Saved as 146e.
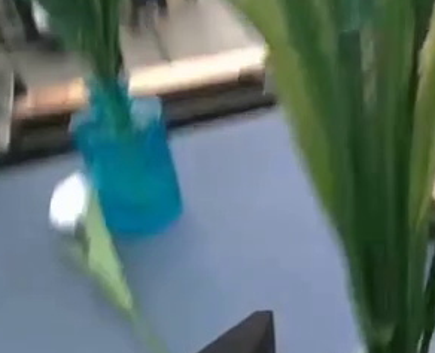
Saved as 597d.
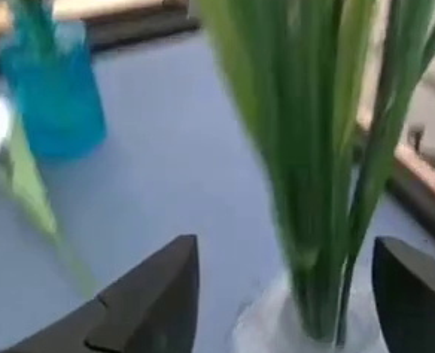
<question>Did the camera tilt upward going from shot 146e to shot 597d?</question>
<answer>no</answer>
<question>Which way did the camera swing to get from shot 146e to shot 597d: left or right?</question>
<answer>right</answer>
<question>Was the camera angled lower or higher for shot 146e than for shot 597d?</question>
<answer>higher</answer>
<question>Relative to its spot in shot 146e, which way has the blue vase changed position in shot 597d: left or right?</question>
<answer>left</answer>
